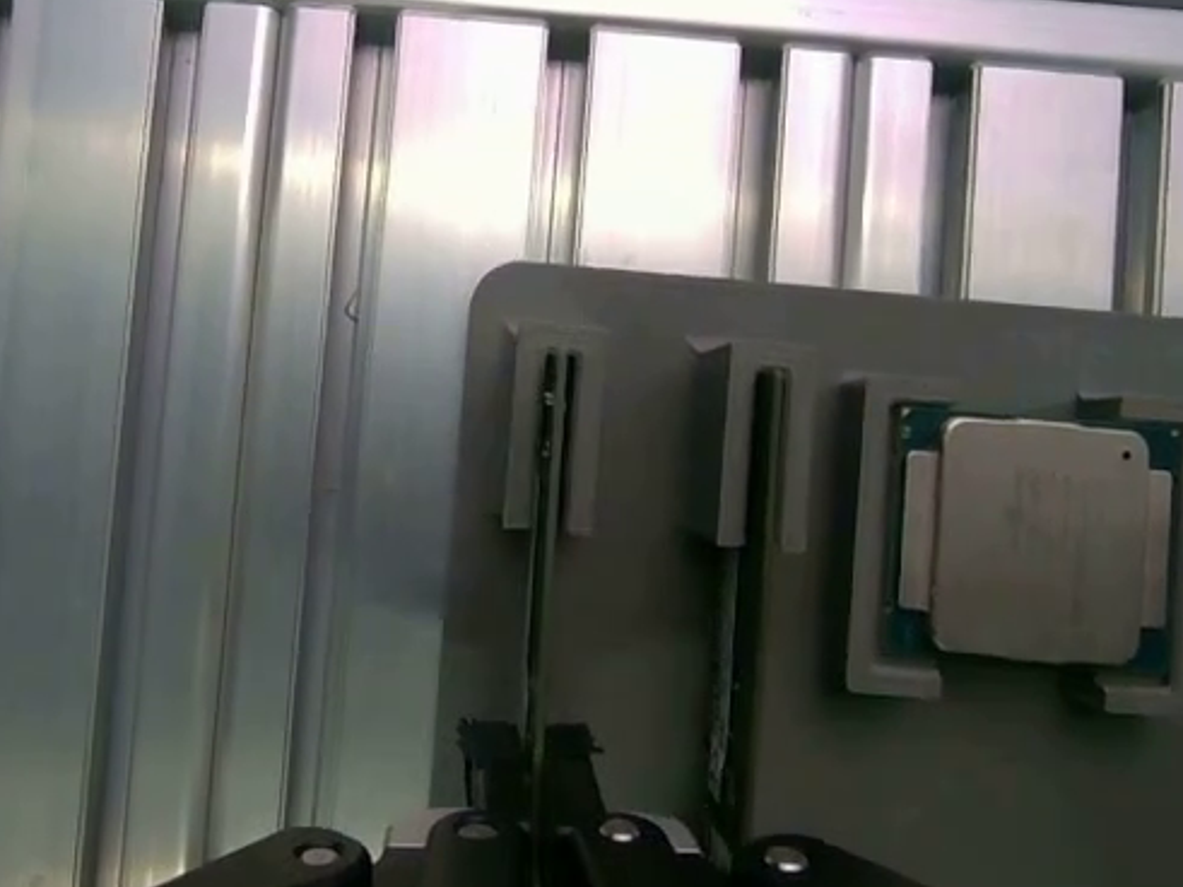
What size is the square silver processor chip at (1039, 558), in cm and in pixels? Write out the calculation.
Physical size ≈ 4.2 cm
Edge pixels: (1033, 662), (1048, 423)
Size in pixels = √((1048 - 1033)² + (662 - 423)²) = 239 px
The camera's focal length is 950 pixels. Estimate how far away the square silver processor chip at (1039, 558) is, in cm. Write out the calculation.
Distance = focal length · physical size / size in pixels = 950 · 4.2 / 239 = 16.7 cm
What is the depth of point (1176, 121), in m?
0.193
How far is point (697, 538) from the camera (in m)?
0.180
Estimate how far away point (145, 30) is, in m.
0.194
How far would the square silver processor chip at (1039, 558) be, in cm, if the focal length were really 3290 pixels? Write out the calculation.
Distance = focal length · physical size / size in pixels = 3290 · 4.2 / 239 = 57.8 cm
